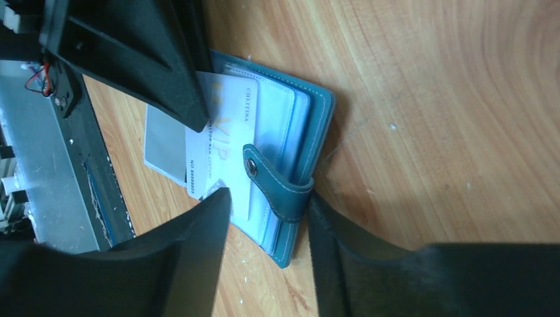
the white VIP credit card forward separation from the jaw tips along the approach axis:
35 mm
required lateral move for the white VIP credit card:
left
